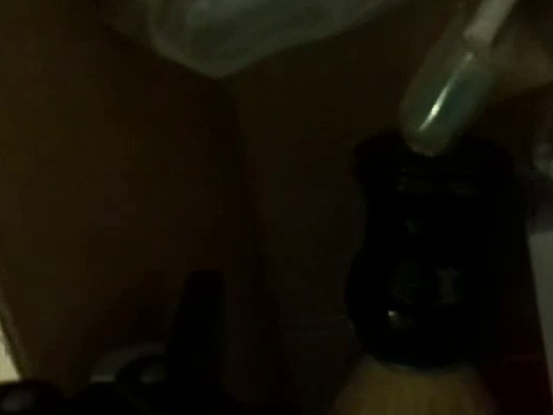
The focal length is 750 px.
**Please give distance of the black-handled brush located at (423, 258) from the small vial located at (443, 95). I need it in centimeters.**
Approximately 3.8cm.

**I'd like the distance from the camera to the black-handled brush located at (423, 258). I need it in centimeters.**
Approximately 16.3cm.

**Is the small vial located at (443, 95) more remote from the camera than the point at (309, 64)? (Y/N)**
N.

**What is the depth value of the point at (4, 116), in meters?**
Approximately 0.124m.

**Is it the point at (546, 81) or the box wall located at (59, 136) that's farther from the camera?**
The point at (546, 81).

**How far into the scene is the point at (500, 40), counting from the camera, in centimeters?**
Approximately 16.1cm.

